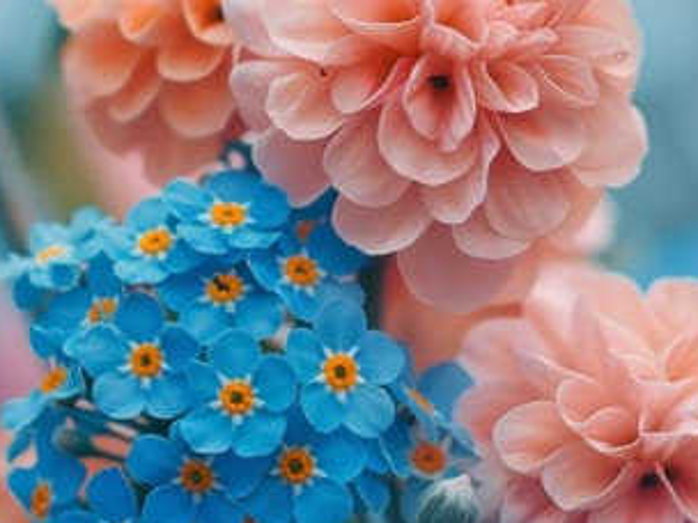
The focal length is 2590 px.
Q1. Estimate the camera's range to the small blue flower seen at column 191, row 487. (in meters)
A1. 0.254 metres

